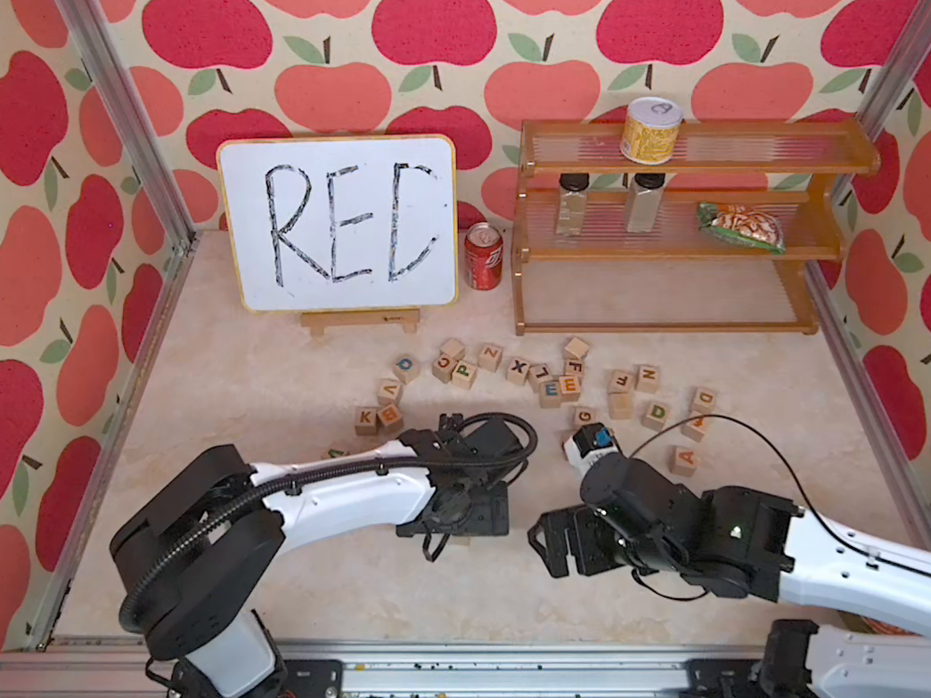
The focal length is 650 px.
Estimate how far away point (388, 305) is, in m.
1.05
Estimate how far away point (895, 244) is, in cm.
101.6
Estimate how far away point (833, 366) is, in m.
1.05
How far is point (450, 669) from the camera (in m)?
0.78
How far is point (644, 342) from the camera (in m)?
1.07
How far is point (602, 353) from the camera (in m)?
1.06
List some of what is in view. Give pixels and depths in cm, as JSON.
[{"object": "whiteboard with RED writing", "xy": [325, 223], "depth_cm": 99.2}, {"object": "yellow tin can", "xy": [648, 140], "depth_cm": 88.3}, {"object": "green snack packet", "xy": [756, 228], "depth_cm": 95.2}, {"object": "wooden two-tier shelf", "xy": [725, 236], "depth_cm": 96.5}, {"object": "red soda can", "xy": [484, 246], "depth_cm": 106.6}]
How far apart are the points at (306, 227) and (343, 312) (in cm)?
14.9
